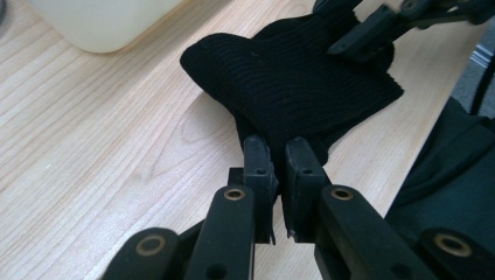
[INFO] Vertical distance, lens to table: 156 mm
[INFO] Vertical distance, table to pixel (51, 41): 0 mm
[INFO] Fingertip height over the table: 47 mm
